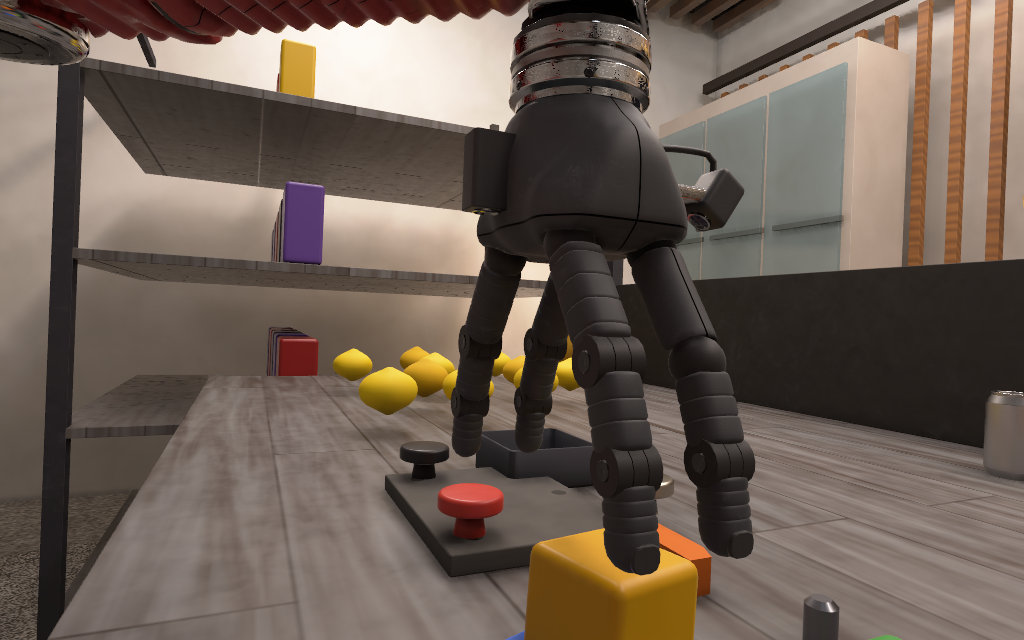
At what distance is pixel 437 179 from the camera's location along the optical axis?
2783 mm

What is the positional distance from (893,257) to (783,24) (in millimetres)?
2046

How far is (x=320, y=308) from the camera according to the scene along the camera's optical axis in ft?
11.359

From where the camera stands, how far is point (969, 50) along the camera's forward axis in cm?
299.8

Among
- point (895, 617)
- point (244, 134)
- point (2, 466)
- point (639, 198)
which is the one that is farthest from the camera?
point (2, 466)

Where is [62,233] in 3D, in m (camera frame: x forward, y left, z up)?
(1.607, 1.236, 0.238)

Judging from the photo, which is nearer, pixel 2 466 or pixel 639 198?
pixel 639 198

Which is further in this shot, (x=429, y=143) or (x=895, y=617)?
(x=429, y=143)

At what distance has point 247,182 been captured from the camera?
3.015 metres

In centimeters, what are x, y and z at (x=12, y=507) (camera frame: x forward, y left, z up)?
(281.0, 240.2, -90.1)

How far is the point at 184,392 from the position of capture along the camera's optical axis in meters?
2.371

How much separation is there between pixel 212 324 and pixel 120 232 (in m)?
0.644

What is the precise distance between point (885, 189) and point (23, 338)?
437.6 centimetres

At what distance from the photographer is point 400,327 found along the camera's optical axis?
3.659 metres

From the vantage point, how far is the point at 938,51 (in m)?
3.135

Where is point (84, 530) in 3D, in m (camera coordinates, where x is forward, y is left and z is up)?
(2.562, 1.874, -0.923)

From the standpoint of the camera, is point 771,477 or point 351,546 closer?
point 351,546

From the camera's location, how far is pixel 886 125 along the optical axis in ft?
9.700

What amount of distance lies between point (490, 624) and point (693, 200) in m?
0.295

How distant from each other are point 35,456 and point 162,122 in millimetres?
1979

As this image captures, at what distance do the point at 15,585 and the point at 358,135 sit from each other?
199.2 cm

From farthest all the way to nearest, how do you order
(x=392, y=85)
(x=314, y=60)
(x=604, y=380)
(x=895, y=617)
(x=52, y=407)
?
(x=392, y=85), (x=314, y=60), (x=52, y=407), (x=895, y=617), (x=604, y=380)

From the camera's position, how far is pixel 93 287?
300.6 centimetres
